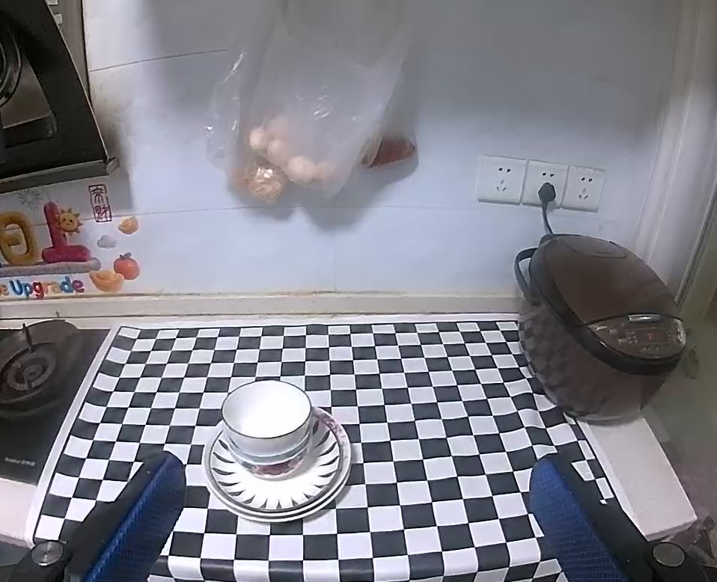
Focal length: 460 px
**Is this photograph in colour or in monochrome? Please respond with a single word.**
Colour

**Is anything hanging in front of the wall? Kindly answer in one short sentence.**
Yes, something is hanging in front of the wall.

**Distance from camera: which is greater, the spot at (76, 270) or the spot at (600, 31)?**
Farther: the spot at (76, 270)

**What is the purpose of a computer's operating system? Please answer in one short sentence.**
An operating system manages a computer's hardware and allows other programs to run.

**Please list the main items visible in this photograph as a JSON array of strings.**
["stacked bowls", "stacked plates", "checkered covering", "rice cooker", "wall sockets", "black plug", "plastic bags", "eggs", "gas stove", "range hood", "wall stickers", "gripper fingers"]

